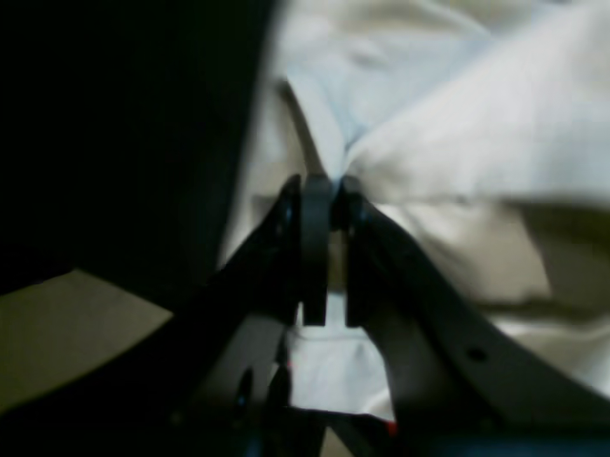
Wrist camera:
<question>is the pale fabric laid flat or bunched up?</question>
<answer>bunched up with folds</answer>
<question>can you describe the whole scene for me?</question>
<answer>a dark gripper reaches up from the bottom of the frame, with its tips at a pale, whitish fabric that's bunched and draped across the middle and right. the left side is mostly very dark, with a dull tan patch in the lower left corner. the image is dim and a bit blurry.</answer>
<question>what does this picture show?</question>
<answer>a close-up of a dark robot gripper at a crumpled piece of light-coloured cloth.</answer>
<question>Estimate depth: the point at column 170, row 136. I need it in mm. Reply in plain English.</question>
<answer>Its depth is about 202mm.</answer>
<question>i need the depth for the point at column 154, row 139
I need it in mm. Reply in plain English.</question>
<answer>204mm from the camera.</answer>
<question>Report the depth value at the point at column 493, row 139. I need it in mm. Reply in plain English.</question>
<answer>Approximately 144mm.</answer>
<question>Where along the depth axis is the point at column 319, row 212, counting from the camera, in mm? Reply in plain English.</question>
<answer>Approximately 97mm.</answer>
